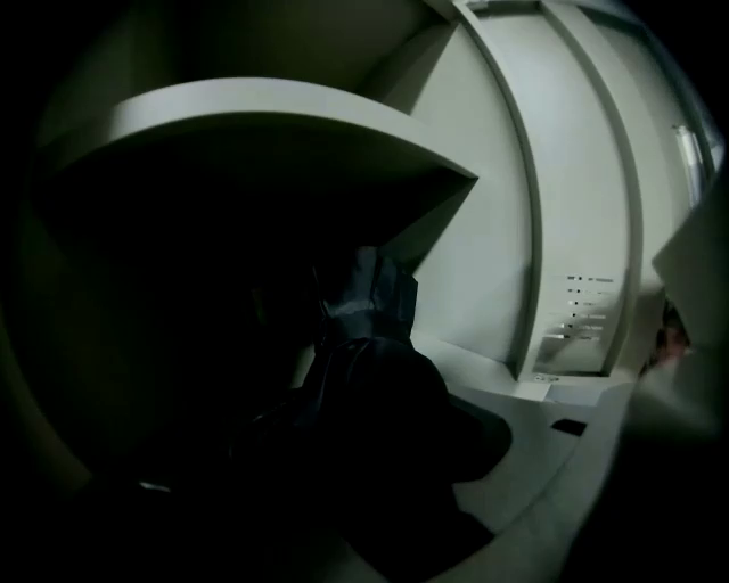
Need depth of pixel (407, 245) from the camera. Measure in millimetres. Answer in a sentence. Measured from the camera, pixel (407, 245) is 230 mm away.
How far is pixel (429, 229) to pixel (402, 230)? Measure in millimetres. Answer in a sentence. The distance from pixel (429, 229) to pixel (402, 230) is 42 mm.
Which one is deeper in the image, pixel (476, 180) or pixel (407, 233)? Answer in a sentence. As for pixel (407, 233) and pixel (476, 180), the farther away is pixel (407, 233).
